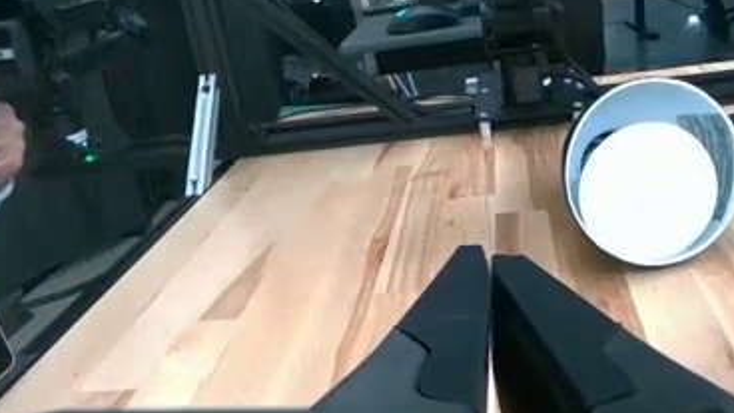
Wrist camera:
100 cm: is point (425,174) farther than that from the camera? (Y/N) N
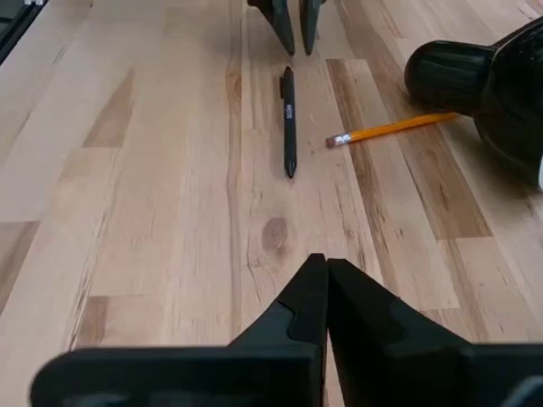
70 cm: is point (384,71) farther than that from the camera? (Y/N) N
